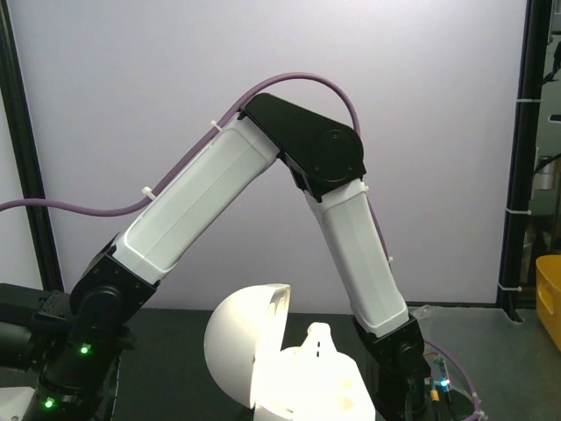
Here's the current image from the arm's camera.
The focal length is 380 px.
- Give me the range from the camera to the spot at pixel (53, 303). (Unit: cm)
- Approximately 37.4 cm
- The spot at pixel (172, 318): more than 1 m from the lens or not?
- No
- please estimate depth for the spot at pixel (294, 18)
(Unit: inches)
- Approximately 28.1 in
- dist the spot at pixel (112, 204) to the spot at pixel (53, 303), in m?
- Approximately 0.527 m
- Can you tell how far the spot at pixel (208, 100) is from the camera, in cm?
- Approximately 77.7 cm
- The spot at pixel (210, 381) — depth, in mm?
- Approximately 602 mm
